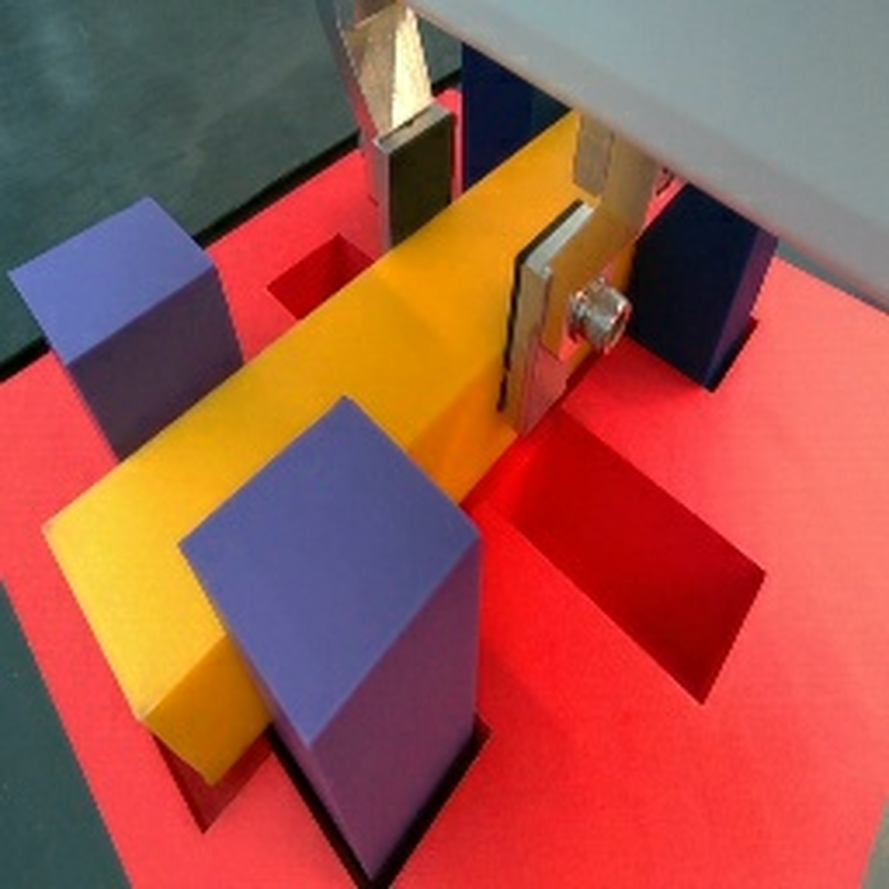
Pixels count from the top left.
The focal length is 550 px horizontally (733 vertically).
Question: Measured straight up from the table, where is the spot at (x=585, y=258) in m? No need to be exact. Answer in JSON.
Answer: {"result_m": 0.05}

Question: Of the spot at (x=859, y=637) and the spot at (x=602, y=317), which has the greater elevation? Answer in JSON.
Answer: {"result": "spot at (x=602, y=317)"}

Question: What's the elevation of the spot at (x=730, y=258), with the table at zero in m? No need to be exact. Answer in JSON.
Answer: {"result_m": 0.03}

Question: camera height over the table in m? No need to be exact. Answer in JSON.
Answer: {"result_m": 0.12}

